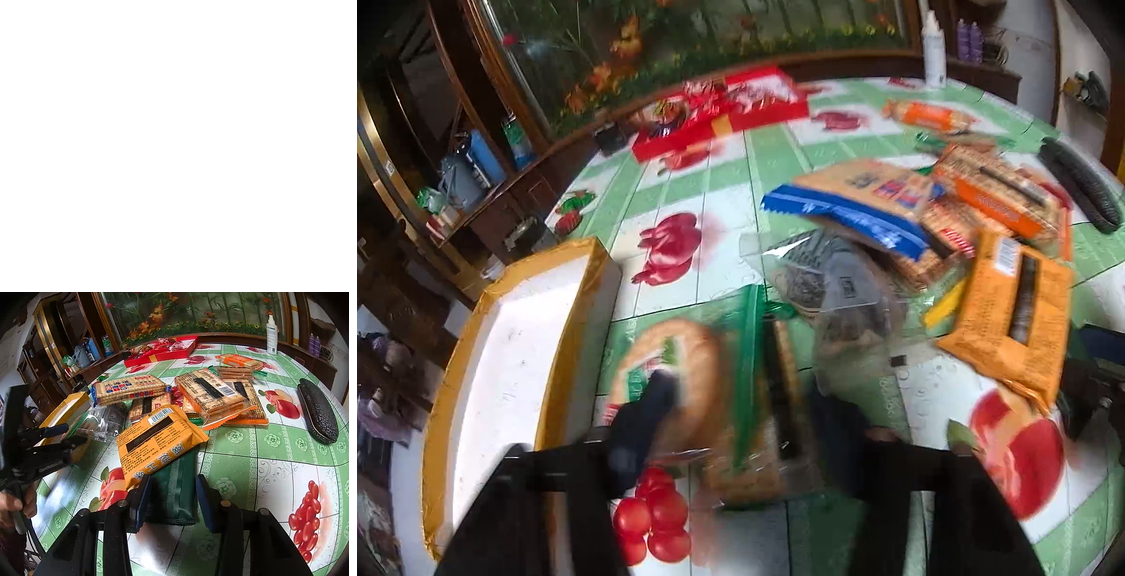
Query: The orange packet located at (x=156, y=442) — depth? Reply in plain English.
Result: 5.2 inches, roughly.
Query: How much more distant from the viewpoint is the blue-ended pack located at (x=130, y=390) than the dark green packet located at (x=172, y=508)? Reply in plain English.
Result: Looks like 2.4 inches.
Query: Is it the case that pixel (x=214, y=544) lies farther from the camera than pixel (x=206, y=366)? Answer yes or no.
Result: No.
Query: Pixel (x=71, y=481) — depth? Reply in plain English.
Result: Approximately 6.4 inches.
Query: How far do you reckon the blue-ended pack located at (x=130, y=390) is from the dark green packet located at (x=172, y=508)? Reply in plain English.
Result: They're about 6.1 inches apart.
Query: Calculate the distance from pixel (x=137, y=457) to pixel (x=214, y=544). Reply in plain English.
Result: I get 4.4 inches.
